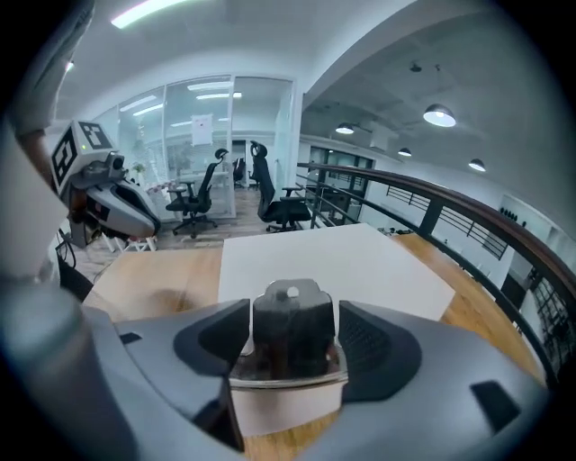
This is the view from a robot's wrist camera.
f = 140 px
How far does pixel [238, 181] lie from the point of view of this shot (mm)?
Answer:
4533
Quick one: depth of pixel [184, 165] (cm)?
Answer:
169.3
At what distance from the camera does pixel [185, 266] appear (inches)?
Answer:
9.2
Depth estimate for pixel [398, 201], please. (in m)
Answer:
5.535
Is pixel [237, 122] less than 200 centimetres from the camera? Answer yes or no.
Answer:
no
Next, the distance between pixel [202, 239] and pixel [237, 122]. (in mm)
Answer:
3904
